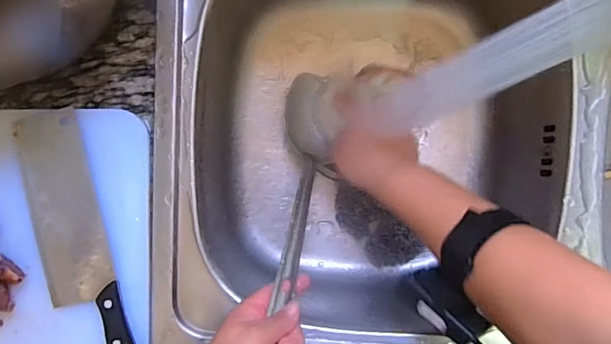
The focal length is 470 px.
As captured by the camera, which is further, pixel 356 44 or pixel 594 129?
pixel 356 44

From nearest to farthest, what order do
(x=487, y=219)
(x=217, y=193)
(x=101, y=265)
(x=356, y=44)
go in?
(x=487, y=219) < (x=101, y=265) < (x=217, y=193) < (x=356, y=44)

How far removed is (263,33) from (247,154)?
0.141m

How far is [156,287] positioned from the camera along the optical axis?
417 millimetres

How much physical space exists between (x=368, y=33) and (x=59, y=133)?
1.160ft

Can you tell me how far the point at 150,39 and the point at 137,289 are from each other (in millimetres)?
227

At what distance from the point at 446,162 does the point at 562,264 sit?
265 mm

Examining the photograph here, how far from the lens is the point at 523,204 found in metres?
0.531

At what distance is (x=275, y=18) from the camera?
0.547 metres

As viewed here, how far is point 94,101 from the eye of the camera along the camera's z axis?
1.368ft

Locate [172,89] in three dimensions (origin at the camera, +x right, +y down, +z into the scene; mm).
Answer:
(-121, -74, 414)

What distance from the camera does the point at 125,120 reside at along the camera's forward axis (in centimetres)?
41.5

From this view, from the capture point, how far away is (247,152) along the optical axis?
1.821 feet

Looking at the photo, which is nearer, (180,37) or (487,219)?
(487,219)

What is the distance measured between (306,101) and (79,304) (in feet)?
1.054

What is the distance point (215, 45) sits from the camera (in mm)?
468

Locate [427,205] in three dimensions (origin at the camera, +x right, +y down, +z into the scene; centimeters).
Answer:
(9.2, 2.6, 38.0)

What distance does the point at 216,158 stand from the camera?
19.62 inches

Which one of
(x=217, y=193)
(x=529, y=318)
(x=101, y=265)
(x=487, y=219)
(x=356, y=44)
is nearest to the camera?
(x=529, y=318)

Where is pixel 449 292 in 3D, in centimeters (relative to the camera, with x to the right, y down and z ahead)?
(10.6, 9.1, 37.3)

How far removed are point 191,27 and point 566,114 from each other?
0.329 meters

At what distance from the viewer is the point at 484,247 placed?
1.133 ft

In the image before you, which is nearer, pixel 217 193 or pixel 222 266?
pixel 222 266
